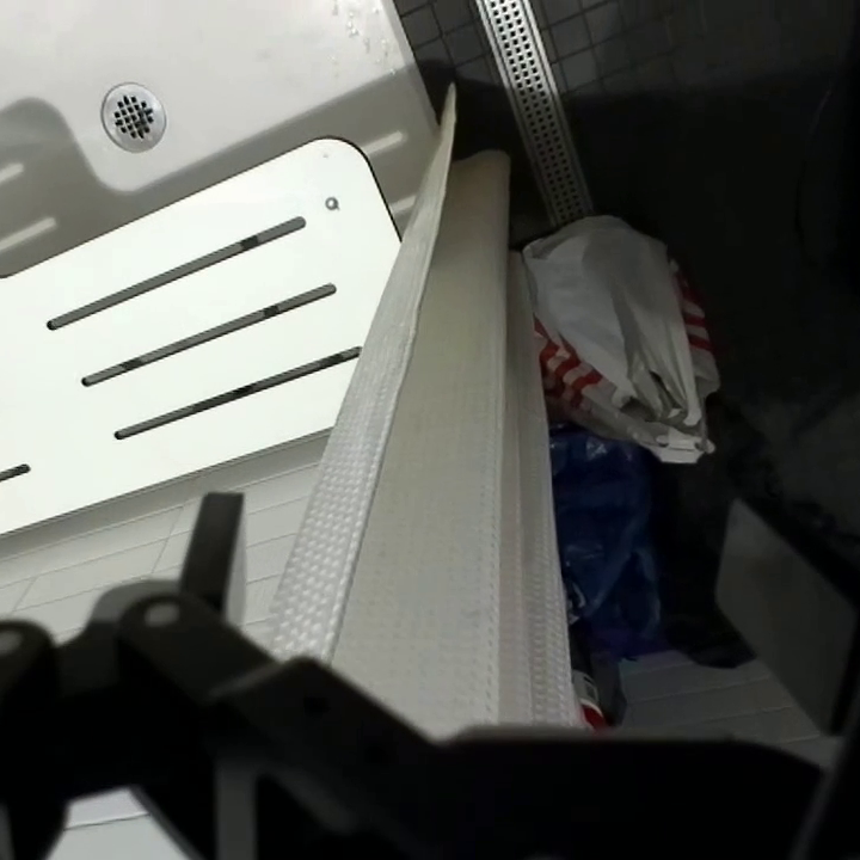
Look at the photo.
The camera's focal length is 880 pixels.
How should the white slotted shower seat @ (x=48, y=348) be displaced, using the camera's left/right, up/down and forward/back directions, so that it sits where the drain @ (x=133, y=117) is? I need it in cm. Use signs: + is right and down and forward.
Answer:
[+4.4, -44.0, +33.8]
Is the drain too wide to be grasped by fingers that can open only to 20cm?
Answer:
nope
